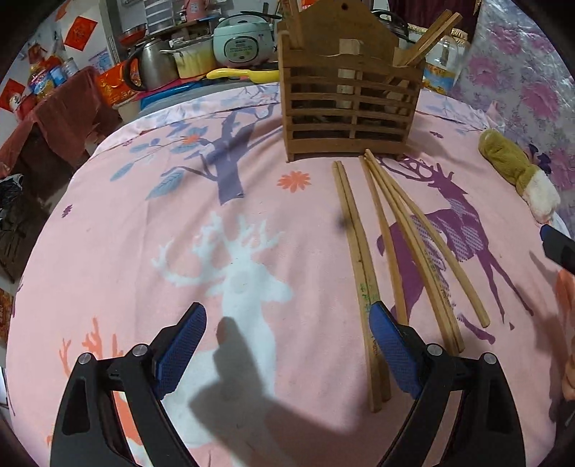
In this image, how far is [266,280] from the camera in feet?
0.472

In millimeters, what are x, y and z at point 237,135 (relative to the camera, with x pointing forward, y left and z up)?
(245, 64, 136)

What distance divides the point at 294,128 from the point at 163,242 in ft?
0.527

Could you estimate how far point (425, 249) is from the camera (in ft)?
0.496

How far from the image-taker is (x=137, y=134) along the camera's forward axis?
0.311 metres

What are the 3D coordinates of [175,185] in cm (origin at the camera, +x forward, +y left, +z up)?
(19.8, 11.5, 6.0)

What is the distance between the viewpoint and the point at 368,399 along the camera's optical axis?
98 mm

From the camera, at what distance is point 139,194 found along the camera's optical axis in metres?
0.199

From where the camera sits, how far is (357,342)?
4.69 inches

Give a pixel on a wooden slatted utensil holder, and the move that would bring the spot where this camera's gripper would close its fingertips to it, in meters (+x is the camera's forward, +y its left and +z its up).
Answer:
[350,92], offset (0.039, -0.060, 0.182)

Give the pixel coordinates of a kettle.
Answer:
[151, 68]

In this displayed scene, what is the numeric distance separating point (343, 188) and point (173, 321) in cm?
17.4

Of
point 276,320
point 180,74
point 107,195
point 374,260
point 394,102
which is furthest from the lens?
point 180,74

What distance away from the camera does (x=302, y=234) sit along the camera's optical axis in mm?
164

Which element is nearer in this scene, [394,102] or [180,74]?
[394,102]

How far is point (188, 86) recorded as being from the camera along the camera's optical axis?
0.553 metres

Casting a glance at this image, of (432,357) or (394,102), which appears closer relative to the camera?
(432,357)

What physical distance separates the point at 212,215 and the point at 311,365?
0.136 meters

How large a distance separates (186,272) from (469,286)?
0.222 m
